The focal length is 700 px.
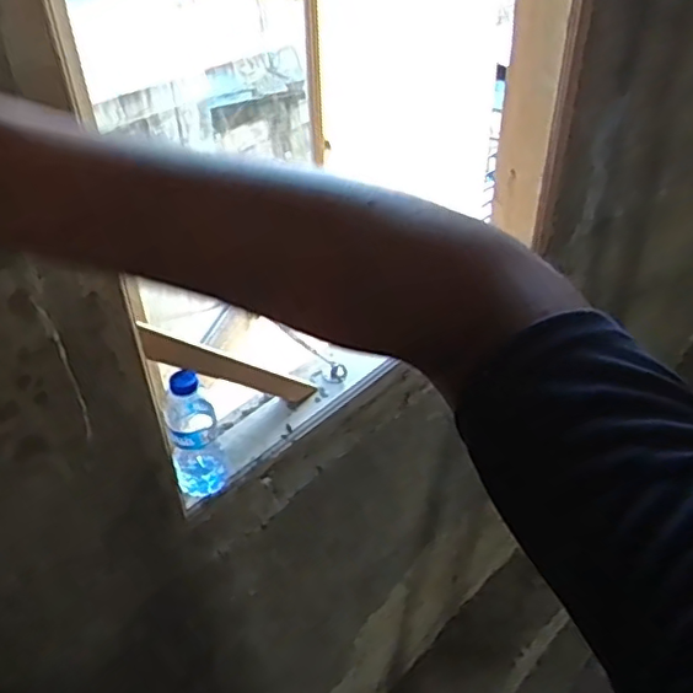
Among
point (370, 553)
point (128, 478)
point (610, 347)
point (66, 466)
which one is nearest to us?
point (610, 347)

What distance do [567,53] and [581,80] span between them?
0.233 ft

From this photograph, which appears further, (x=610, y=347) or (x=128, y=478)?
(x=128, y=478)

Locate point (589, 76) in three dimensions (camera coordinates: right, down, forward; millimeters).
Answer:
(375, -417, 1075)

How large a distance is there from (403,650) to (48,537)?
44.40 inches

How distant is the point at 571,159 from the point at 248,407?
66.2 cm

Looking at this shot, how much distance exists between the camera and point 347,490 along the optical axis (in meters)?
1.036

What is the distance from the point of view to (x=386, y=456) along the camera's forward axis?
1.047m

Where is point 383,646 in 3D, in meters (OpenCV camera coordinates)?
(0.077, 0.619, 1.434)

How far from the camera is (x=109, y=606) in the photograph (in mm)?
745

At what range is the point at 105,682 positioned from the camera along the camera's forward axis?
2.620ft

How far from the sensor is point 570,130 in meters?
1.078

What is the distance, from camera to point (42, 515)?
62.3 centimetres

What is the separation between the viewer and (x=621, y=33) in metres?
1.027

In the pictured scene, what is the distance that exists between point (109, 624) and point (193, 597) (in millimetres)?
114

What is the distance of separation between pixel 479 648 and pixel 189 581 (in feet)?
3.319

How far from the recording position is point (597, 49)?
1.023 metres

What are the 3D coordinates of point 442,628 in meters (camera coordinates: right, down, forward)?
(0.227, 0.665, 1.640)

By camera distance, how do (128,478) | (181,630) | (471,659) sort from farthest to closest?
(471,659) > (181,630) > (128,478)

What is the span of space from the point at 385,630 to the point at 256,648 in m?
0.469

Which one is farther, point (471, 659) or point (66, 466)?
point (471, 659)

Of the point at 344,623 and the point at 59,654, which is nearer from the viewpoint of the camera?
the point at 59,654

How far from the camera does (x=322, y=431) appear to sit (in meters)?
0.953
